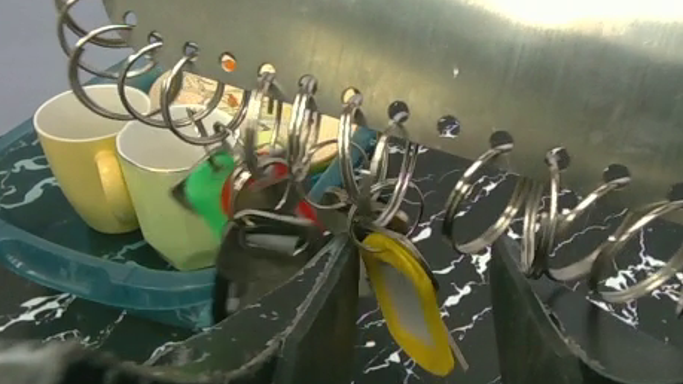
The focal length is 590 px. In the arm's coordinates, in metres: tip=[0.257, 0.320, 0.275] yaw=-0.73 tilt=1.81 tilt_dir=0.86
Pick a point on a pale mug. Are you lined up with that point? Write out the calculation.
Pale mug: pixel (158, 160)
Going straight down, the gripper lands: below the picture
Error right in the picture ≈ -0.170 m
Error up in the picture ≈ 0.211 m
Picture right, in the arm's axes = (cos(yaw), sin(yaw)) = (cos(-0.73), sin(-0.73)) = (0.745, -0.667)
Picture up, in the arm's axes = (-sin(yaw), cos(yaw)) = (0.667, 0.745)
Move = error right * picture right + error up * picture up = -0.170 * (0.745, -0.667) + 0.211 * (0.667, 0.745) = (0.014, 0.271) m
New position = tip + move = (0.257, 0.320) + (0.014, 0.271) = (0.271, 0.591) m
Distance to move = sqrt(0.014^2 + 0.271^2) = 0.271 m
Lined up (within 0.02 m)? 0.271 >= 0.02, so no
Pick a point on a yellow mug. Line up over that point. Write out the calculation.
Yellow mug: pixel (78, 137)
Going straight down, the gripper lands: below the picture
Error right in the picture ≈ -0.243 m
Error up in the picture ≈ 0.247 m
Picture right, in the arm's axes = (cos(yaw), sin(yaw)) = (cos(-0.73), sin(-0.73)) = (0.745, -0.667)
Picture up, in the arm's axes = (-sin(yaw), cos(yaw)) = (0.667, 0.745)
Move = error right * picture right + error up * picture up = -0.243 * (0.745, -0.667) + 0.247 * (0.667, 0.745) = (-0.016, 0.346) m
New position = tip + move = (0.257, 0.320) + (-0.016, 0.346) = (0.241, 0.666) m
Distance to move = sqrt((-0.016)^2 + 0.346^2) = 0.346 m
Lined up already (within 0.02 m)? 0.346 >= 0.02, so no
